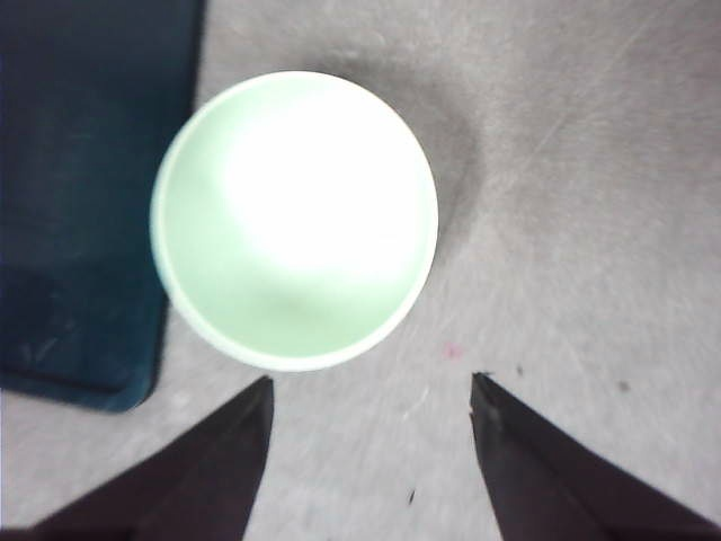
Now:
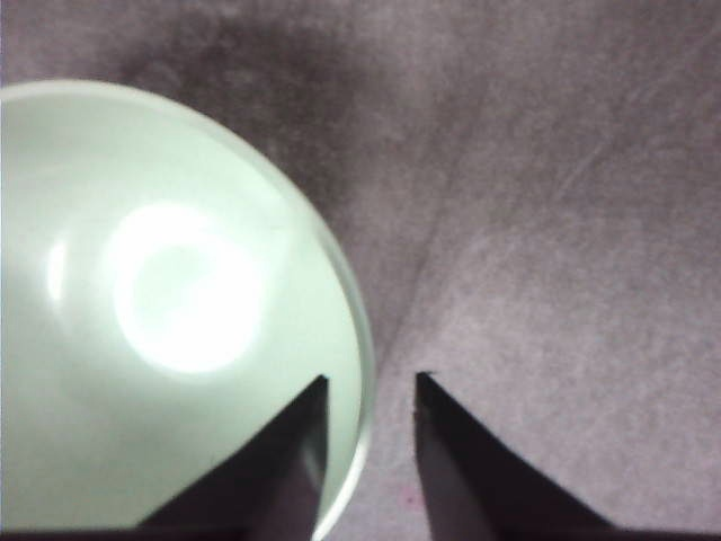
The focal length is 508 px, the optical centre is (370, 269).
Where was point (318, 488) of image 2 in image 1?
on the gripper
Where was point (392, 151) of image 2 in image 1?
[441, 127]
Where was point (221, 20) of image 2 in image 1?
[346, 60]
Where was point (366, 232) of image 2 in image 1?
hidden
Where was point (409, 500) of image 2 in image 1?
[451, 353]
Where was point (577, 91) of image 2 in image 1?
[545, 91]
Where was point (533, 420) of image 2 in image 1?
[530, 292]
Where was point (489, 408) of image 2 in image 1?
[502, 285]
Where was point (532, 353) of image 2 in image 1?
[527, 247]
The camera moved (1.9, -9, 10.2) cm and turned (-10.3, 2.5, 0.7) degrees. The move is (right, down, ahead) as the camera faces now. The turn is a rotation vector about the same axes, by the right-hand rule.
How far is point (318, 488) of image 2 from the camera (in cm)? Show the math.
In image 1: it moves with the camera, so can't triangulate
Estimated depth ≈ 10.5 cm
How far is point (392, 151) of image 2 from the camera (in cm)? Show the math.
In image 1: (441, 127)
Lens distortion: small
Without the rotation = (441, 127) rotated by (10.3, -2.5, -0.7) degrees = (420, 22)
Parallax in y = 22 - 151 = -129 px
Pixels from centre = 22 - 269 = -247 px
Depth = (focal length × move down - pixels from centre × move ahead) / parallax = (508 × (-9) - (-247) × 10.2) / (-129) = (-4572 - (-2519.4)) / (-129) = -2052.6 / (-129) = 15.9 cm
